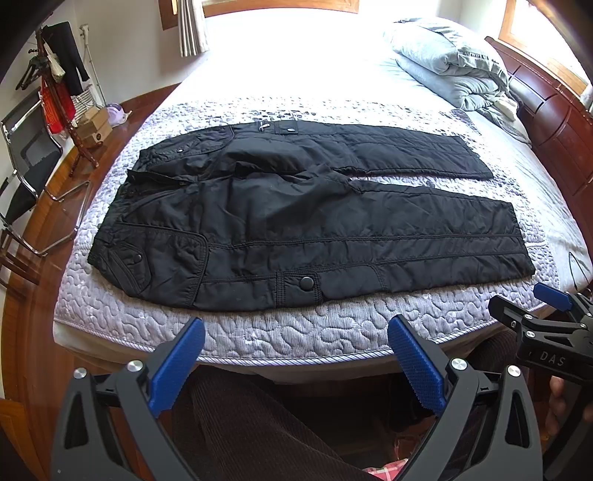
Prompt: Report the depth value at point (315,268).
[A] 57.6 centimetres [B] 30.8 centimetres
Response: B

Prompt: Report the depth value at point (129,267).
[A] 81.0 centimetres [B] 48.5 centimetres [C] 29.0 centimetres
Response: C

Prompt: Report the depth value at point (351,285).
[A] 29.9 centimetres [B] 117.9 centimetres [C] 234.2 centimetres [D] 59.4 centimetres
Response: A

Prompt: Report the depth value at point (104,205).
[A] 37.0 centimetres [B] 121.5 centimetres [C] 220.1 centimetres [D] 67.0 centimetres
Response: A

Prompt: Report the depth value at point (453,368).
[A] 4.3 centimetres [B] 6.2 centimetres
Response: B

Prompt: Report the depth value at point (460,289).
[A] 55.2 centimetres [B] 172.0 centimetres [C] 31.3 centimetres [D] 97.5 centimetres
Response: C

